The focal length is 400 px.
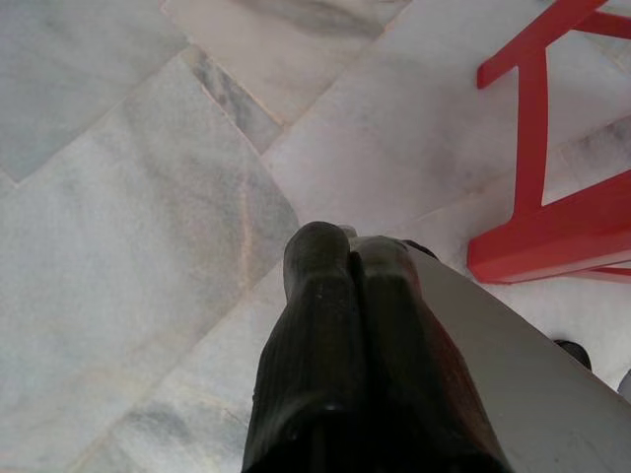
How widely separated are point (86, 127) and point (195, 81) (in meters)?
0.17

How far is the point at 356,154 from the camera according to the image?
0.57m

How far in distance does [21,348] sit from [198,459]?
0.883 feet

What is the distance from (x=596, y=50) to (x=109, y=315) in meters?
0.81

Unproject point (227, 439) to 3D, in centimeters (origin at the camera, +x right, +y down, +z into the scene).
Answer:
(-11.8, 26.1, 50.4)

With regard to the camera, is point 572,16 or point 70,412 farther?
point 70,412

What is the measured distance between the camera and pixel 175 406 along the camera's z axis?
1.667 ft

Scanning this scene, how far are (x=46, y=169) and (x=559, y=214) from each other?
25.40 inches

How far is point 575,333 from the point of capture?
0.54m

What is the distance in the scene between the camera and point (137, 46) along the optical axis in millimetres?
578

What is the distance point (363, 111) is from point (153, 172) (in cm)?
31.3

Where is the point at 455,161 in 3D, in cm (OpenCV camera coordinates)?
(19.8, -10.9, 57.2)

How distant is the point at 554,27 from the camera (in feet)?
1.45

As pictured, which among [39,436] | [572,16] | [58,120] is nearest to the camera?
[572,16]

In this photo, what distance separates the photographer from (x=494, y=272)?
501mm

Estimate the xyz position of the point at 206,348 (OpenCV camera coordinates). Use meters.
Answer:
(-0.147, 0.147, 0.515)

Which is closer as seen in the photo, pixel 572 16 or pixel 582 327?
pixel 572 16

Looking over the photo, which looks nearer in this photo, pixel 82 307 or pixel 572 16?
pixel 572 16

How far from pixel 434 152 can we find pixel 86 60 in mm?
526

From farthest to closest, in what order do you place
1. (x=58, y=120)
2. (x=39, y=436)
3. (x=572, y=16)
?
(x=58, y=120) > (x=39, y=436) > (x=572, y=16)

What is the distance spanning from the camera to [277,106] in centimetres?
57.2

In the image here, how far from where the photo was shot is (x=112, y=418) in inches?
19.88

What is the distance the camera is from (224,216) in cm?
54.6
